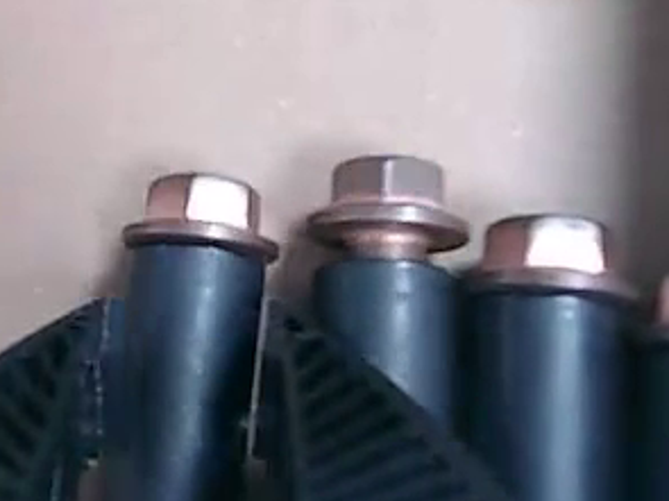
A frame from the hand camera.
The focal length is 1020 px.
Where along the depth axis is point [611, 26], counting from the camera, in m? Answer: 0.150 m
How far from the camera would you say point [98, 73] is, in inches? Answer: 6.0 in
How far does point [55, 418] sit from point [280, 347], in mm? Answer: 28 mm
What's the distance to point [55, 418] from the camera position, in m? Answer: 0.107 m
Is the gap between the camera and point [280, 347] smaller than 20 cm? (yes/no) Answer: yes
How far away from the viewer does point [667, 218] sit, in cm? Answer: 14.3 cm
